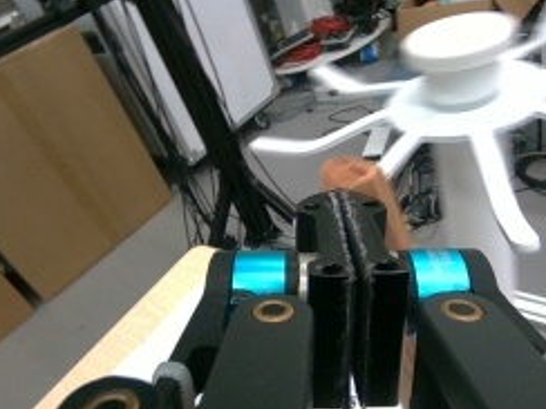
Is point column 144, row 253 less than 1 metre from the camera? No
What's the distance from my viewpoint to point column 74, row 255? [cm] 208.5 centimetres from the camera.
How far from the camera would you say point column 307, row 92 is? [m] Its depth is about 2.805 metres.
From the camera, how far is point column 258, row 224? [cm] Close to 172.6 centimetres.
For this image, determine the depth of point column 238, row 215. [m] Its depth is about 1.758 metres.
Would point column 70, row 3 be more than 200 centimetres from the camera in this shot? No
